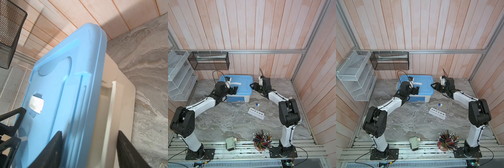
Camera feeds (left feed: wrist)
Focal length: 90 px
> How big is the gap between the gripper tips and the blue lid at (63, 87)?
Something like 6.4 cm.
